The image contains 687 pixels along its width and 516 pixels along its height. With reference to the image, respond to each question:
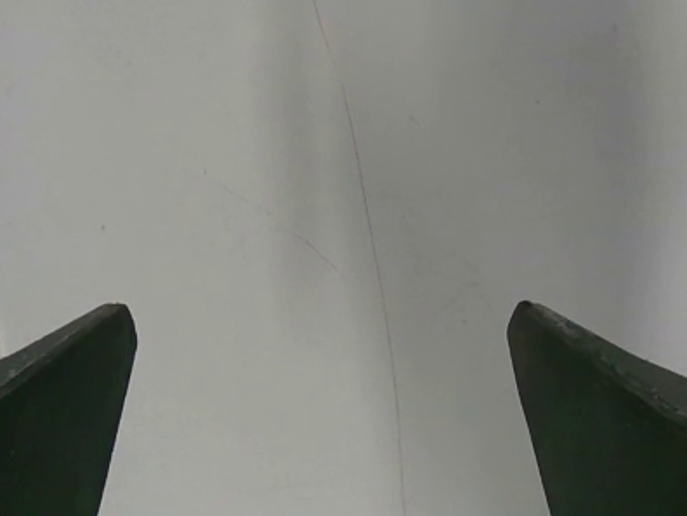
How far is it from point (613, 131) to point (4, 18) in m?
0.331

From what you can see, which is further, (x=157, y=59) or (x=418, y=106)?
(x=157, y=59)

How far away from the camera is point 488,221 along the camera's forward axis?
0.854 feet

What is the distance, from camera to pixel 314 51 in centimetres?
28.5

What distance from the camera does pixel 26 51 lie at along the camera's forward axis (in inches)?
14.51

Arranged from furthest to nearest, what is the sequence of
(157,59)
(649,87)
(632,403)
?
(157,59) > (649,87) > (632,403)

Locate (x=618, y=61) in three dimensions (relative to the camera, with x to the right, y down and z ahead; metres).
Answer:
(0.094, -0.067, 0.232)

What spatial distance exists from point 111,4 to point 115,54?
0.025m

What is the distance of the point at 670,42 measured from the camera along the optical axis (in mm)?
223

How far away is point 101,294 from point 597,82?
268mm

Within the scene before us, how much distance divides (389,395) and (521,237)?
89 millimetres

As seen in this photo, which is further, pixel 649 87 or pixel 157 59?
pixel 157 59

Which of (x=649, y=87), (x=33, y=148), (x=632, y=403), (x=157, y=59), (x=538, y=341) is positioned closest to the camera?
(x=632, y=403)

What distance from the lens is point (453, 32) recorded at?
25.6 cm

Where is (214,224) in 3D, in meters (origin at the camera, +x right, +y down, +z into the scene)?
(-0.062, -0.016, 0.323)

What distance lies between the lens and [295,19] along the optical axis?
0.287 meters

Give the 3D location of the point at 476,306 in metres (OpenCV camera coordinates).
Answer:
(0.052, 0.019, 0.268)

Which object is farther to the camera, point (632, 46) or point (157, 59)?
point (157, 59)

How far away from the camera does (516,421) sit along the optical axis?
26.7 centimetres

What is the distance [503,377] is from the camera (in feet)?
0.875

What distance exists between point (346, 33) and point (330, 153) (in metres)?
0.050

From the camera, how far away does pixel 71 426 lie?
113 mm

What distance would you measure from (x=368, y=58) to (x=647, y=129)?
109 millimetres
